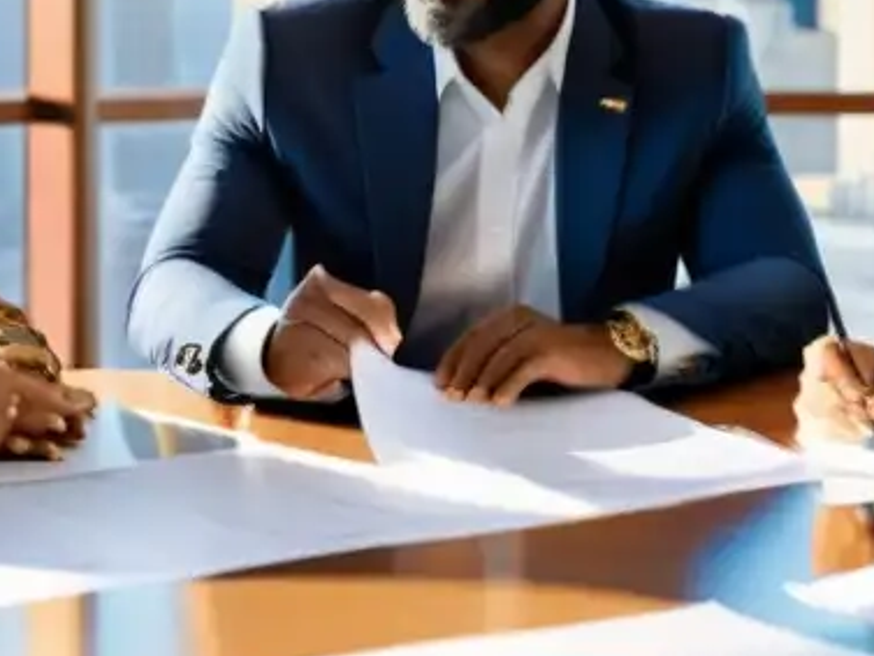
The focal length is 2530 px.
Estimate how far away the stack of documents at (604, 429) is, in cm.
217.2
